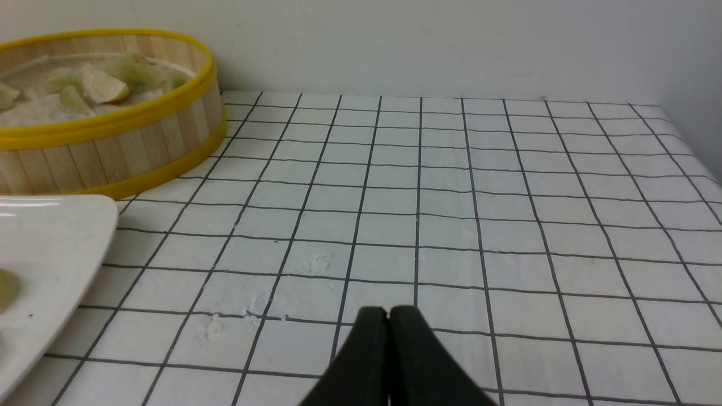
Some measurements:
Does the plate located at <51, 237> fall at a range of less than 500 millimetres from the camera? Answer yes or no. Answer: Yes
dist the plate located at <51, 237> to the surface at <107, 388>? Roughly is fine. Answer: 150 millimetres
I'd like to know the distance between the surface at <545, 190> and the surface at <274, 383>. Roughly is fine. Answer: 278 millimetres
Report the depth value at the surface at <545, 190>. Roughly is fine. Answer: 436 millimetres
